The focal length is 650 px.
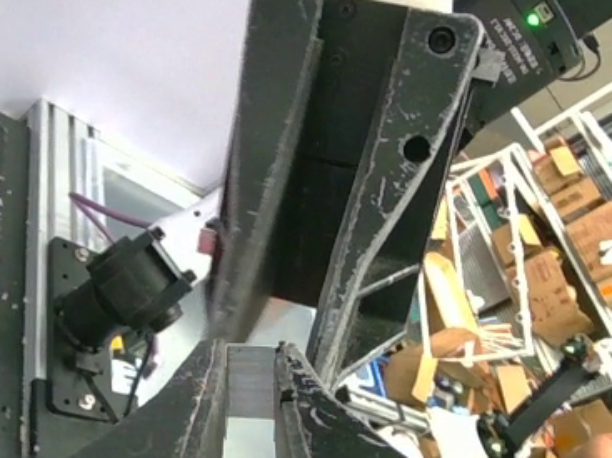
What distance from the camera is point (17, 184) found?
686mm

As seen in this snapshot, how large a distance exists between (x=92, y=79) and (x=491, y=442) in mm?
875

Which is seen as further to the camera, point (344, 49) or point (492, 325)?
point (492, 325)

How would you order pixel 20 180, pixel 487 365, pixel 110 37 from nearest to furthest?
1. pixel 20 180
2. pixel 110 37
3. pixel 487 365

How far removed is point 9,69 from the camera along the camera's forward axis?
2.401 ft

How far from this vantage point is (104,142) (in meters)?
0.852

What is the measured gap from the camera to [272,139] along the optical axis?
0.619ft

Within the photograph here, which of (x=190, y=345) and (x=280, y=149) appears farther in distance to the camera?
(x=190, y=345)

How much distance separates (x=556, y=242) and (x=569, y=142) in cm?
65.1

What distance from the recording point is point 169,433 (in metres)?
0.087

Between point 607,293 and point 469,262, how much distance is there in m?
0.747

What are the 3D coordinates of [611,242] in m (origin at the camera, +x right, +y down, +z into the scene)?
(1.675, 0.080, 3.713)

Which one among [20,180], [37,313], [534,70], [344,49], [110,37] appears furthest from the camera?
[110,37]

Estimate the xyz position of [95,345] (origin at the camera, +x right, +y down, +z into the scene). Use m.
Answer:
(-0.207, 0.115, 0.618)

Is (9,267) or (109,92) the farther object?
(109,92)

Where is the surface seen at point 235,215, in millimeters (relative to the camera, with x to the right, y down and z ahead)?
(-19, -3, 176)

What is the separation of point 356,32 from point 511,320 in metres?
3.635

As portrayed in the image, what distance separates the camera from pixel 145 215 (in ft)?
2.793

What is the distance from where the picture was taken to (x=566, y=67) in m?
0.273

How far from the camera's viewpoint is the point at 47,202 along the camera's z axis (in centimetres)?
69.5

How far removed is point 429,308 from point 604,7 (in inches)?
83.04

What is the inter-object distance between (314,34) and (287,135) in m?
0.032

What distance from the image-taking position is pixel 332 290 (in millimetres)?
163
